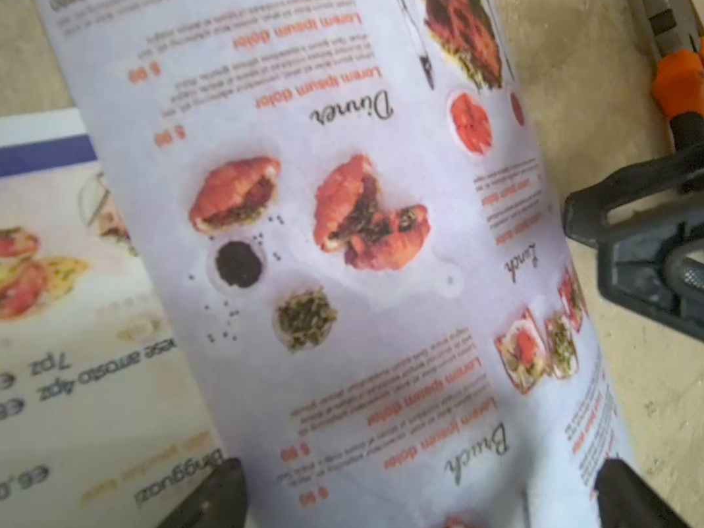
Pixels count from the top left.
(1) How far from the camera would you say pixel (x=560, y=161) is in millimetres? Return JSON.
Solution: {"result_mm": 158}
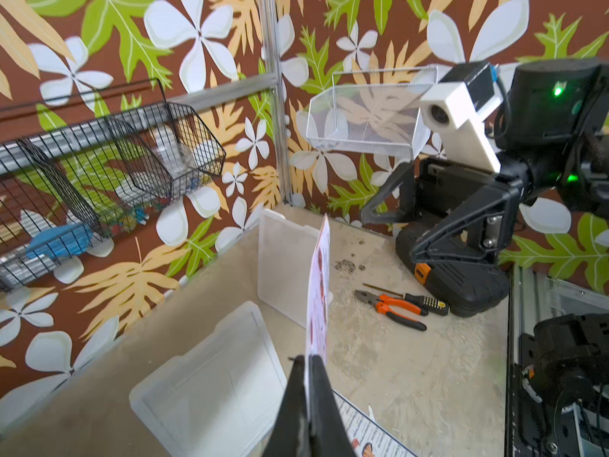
(2) How far from the camera would you say pixel (x=423, y=269) is in millimetres? Return JSON.
Solution: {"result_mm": 613}
